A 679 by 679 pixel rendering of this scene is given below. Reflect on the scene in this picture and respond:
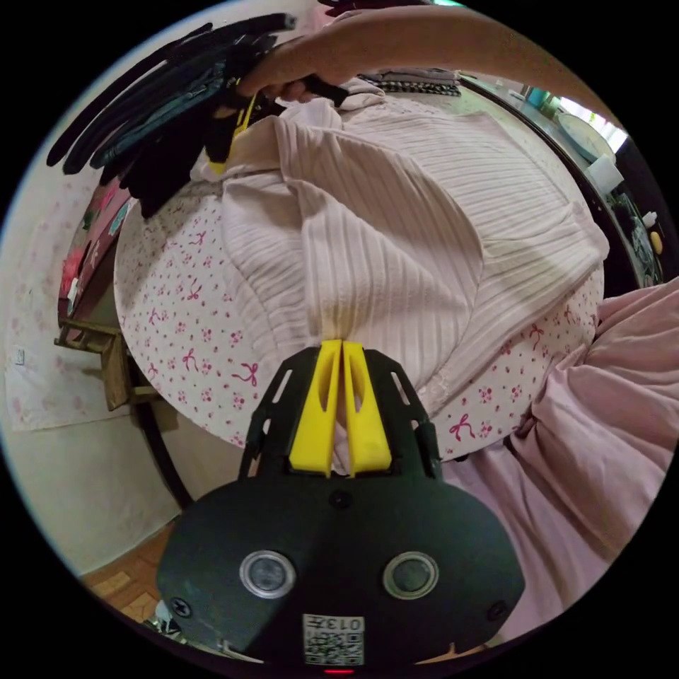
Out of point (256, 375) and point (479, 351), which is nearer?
point (479, 351)

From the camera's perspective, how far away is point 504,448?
165 mm

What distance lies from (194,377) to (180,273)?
0.511 ft

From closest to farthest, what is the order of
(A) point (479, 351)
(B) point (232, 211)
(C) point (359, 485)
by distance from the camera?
(C) point (359, 485), (A) point (479, 351), (B) point (232, 211)

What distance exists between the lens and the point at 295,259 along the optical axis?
174 mm

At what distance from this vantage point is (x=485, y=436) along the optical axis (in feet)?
0.564

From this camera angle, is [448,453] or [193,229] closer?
[448,453]

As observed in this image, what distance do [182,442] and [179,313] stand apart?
4.652ft

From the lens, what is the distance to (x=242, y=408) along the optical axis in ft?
0.649

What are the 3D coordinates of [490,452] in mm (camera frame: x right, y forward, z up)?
(170, 169, -123)

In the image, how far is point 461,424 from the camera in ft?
0.579

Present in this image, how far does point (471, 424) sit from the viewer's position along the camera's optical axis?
0.175 meters

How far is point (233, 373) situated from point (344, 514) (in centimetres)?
20.2

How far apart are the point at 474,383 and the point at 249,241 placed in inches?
10.94

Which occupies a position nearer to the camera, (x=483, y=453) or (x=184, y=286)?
(x=483, y=453)

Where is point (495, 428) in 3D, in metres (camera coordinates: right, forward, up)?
(0.172, 0.171, -0.095)

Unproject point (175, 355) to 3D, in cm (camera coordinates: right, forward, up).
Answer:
(-22.4, 21.3, -1.5)

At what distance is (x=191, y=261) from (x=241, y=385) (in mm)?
198

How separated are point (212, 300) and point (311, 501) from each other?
24.6 cm

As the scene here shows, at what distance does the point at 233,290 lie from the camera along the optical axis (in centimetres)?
19.2

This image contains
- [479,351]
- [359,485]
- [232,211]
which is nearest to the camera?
[359,485]

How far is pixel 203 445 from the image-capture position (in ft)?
3.305

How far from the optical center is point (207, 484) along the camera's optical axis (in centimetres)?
99.3
